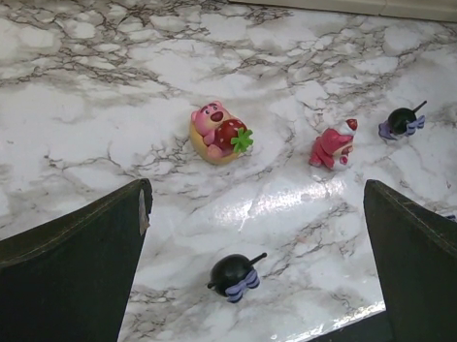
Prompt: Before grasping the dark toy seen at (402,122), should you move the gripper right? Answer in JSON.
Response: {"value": true}

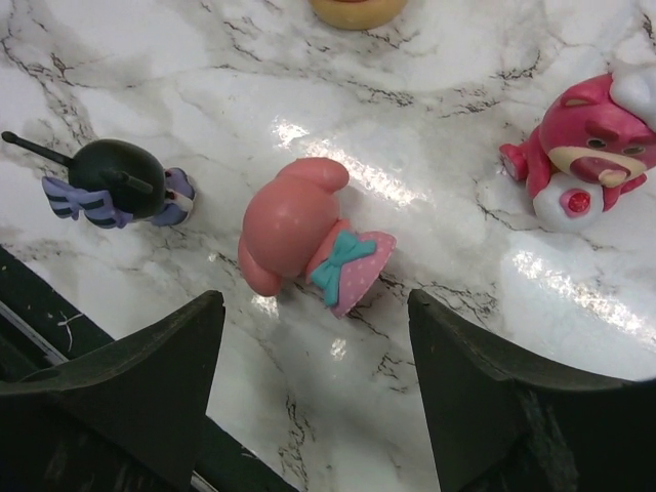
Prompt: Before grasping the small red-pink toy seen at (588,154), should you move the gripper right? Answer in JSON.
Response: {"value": true}

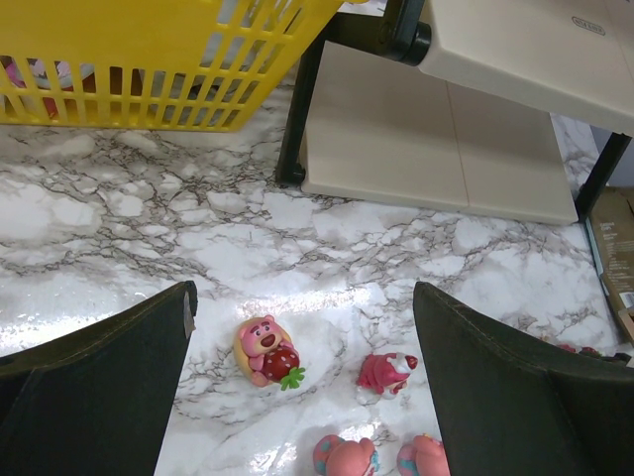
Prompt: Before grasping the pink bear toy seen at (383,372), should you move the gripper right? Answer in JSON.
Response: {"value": true}

